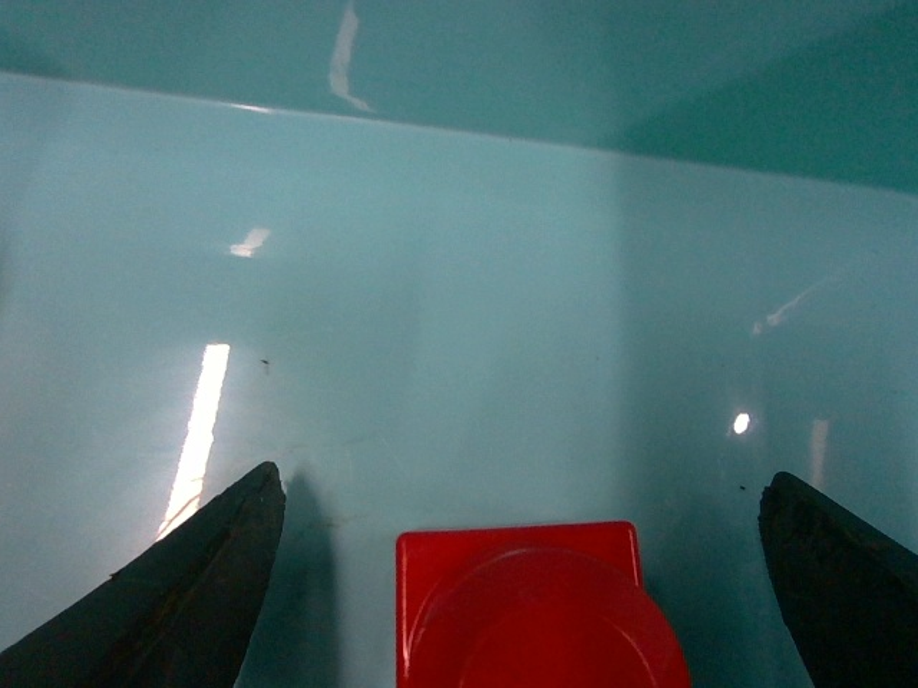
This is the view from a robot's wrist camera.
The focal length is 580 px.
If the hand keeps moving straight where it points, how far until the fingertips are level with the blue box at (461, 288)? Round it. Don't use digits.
three centimetres

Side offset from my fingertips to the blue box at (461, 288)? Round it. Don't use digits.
left by one centimetre

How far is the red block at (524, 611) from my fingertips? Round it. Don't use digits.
four centimetres

